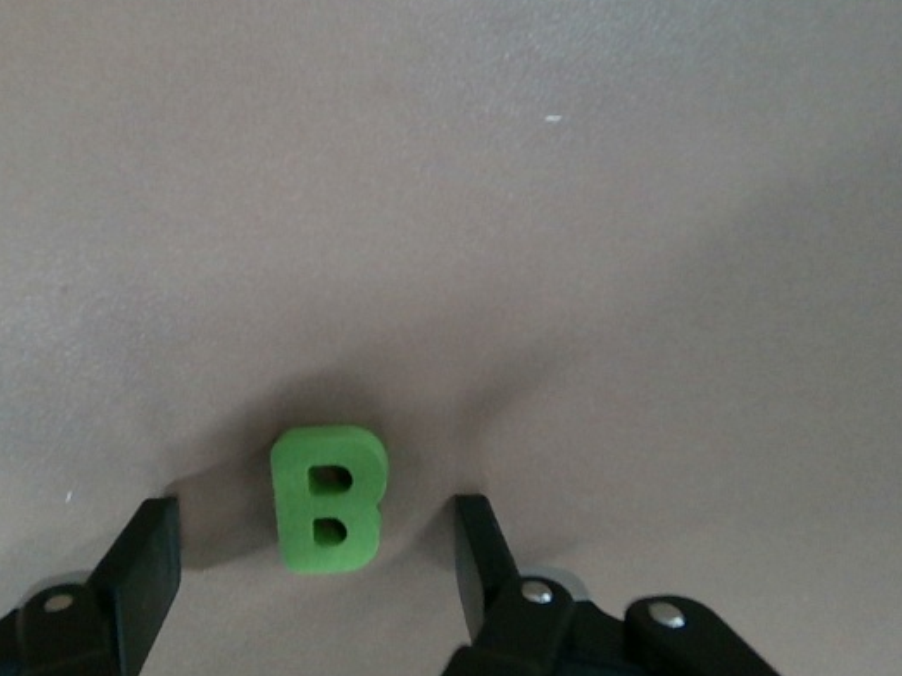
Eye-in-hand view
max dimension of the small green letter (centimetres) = 3.2
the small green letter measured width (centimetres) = 2.2
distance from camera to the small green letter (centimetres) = 14.6
